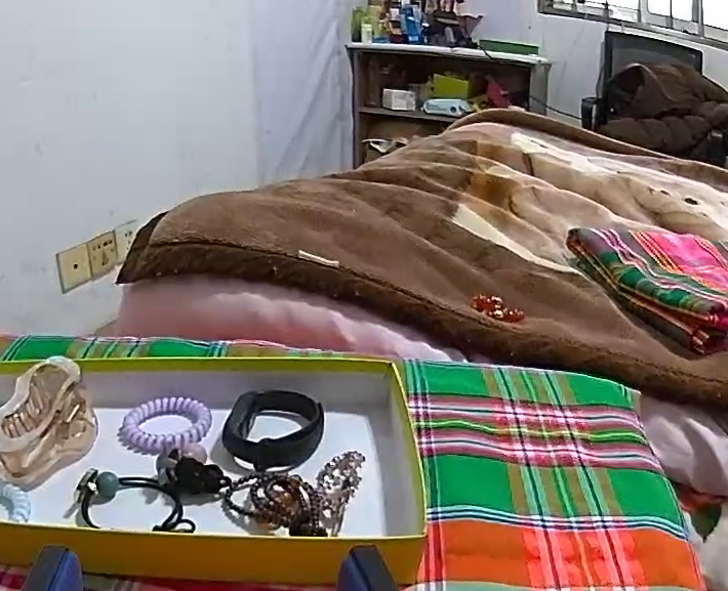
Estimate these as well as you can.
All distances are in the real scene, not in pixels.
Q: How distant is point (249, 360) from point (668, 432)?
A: about 370 mm
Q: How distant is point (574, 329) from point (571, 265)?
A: about 228 mm
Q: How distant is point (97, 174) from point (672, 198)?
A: about 1174 mm
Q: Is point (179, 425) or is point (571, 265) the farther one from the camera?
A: point (571, 265)
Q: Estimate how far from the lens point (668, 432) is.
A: about 503 mm
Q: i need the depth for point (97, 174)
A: about 1293 mm
